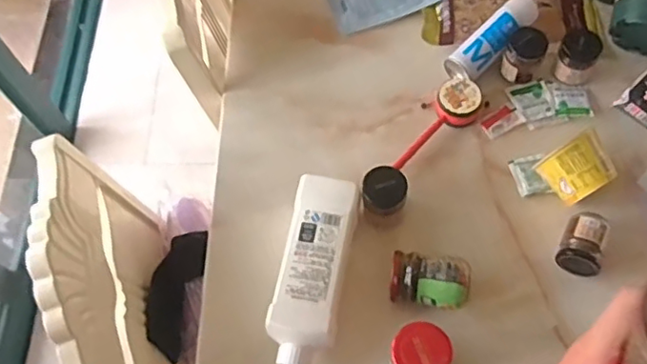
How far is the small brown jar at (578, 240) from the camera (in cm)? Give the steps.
Endpoints: (587, 212), (575, 276)
Real size ~ 8.7 cm
Size in pixels = sqrt((587 - 575)**2 + (276 - 212)**2) = 65 px
Focal length ~ 590 px
Distance = focal length * real size / size in pixels = 590 * 8.7 / 65 = 79.0 cm
